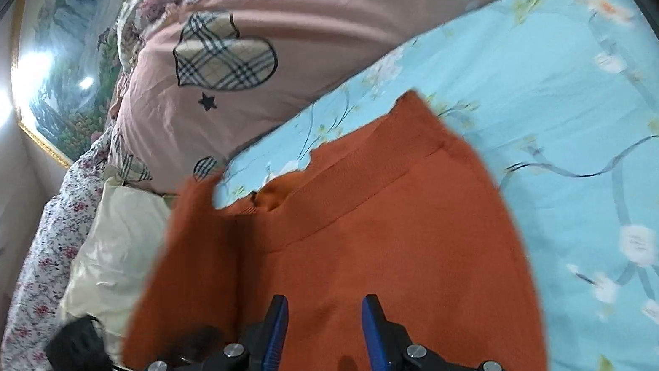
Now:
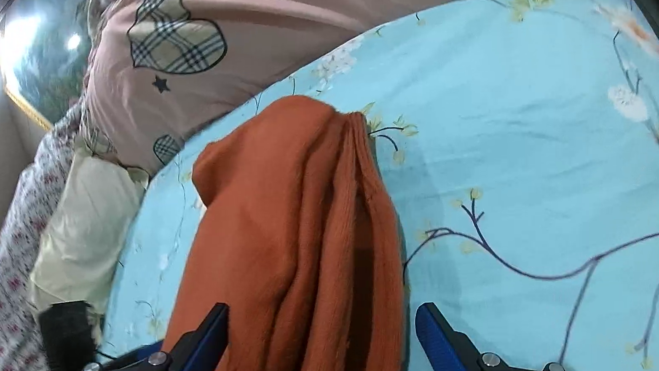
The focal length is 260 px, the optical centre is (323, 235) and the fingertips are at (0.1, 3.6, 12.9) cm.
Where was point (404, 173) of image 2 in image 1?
[475, 135]
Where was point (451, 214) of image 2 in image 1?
[520, 154]
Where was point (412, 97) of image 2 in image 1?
[463, 86]
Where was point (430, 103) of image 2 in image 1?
[478, 87]
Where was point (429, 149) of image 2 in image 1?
[488, 117]
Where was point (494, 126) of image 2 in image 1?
[529, 94]
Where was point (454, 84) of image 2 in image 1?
[491, 73]
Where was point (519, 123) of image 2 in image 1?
[545, 89]
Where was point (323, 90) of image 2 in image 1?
[378, 94]
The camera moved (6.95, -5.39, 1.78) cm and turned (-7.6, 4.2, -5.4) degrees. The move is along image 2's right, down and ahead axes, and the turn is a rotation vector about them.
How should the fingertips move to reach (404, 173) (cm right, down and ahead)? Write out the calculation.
In image 1: (475, 135)
Lens distortion: too large to triangulate
Estimated depth: about 15.4 cm
Right of the camera: about 5.1 cm
Down from the camera: about -3.8 cm
From the fingertips = (right, down, depth) - fingertips = (5.1, -3.8, 15.4) - (0.1, 3.6, 12.9) = (5.0, -7.4, 2.5) cm
Would the fingertips close on that exact spot? no
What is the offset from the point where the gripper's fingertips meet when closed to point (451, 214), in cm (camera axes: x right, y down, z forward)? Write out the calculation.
In image 1: (520, 154)
Lens distortion: too large to triangulate
Estimated depth: about 12.6 cm
Right of the camera: about 6.8 cm
Down from the camera: about -1.1 cm
From the fingertips = (right, down, depth) - fingertips = (6.8, -1.1, 12.6) - (0.1, 3.6, 12.9) = (6.7, -4.7, -0.3) cm
Would the fingertips close on that exact spot? no
